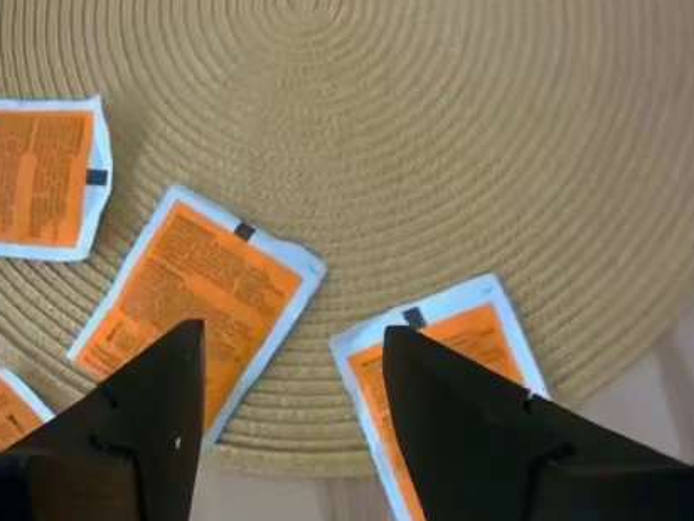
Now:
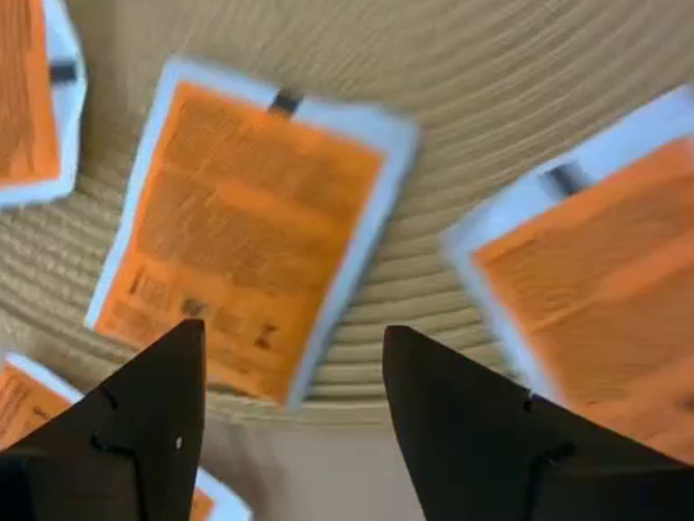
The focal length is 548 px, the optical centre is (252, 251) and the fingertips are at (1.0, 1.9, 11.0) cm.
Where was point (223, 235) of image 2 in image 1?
[184, 311]
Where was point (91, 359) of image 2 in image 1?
[63, 386]
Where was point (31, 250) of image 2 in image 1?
[37, 295]
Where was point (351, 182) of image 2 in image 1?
[277, 293]
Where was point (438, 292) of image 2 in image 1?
[320, 380]
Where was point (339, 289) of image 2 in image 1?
[256, 364]
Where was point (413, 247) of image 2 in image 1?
[310, 345]
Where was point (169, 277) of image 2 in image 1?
[138, 333]
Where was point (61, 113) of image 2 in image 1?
[88, 204]
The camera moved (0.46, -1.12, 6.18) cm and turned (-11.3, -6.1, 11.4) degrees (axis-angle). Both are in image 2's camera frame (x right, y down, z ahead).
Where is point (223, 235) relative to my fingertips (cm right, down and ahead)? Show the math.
Match in image 1: (184, 311)
Lens distortion: small
With the camera's turn undone = (184, 311) rotated by (11.3, 6.1, -11.4) degrees = (245, 209)
Shift in y = 209 - 235 = -26 px
Pixels from centre = 209 - 251 = -42 px
Depth = (focal length × move down - pixels from centre × move ahead) / shift = (548 × (-1.12) - (-42) × 6.18) / (-26) = (-613.76 - (-259.56)) / (-26) = -354.2 / (-26) = 13.6 cm
Right of the camera = (x - centre x) × depth / focal length = (223 - 252) × 13.6 / 548 = -0.7 cm
Down from the camera = (y - centre y) × depth / focal length = (235 - 251) × 13.6 / 548 = -0.4 cm
Offset = (right, down, depth) - fingertips = (-0.7, -0.4, 13.6) - (1.0, 1.9, 11.0) = (-1.7, -2.3, 2.6) cm
If I closed now, would that point be between the fingertips? no
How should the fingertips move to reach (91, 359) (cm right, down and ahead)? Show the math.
Match in image 1: (63, 386)
Lens distortion: small
With the camera's turn undone = (63, 386) rotated by (11.3, 6.1, -11.4) degrees = (149, 300)
Shift in y = 300 - 359 = -59 px
Pixels from centre = 300 - 251 = 49 px
Depth = (focal length × move down - pixels from centre × move ahead) / shift = (548 × (-1.12) - 49 × 6.18) / (-59) = (-613.76 - 302.82) / (-59) = -916.58 / (-59) = 15.5 cm
Right of the camera = (x - centre x) × depth / focal length = (91 - 252) × 15.5 / 548 = -4.6 cm
Down from the camera = (y - centre y) × depth / focal length = (359 - 251) × 15.5 / 548 = 3.1 cm
Offset = (right, down, depth) - fingertips = (-4.6, 3.1, 15.5) - (1.0, 1.9, 11.0) = (-5.6, 1.2, 4.5) cm
If I closed now, would that point be between the fingertips? no
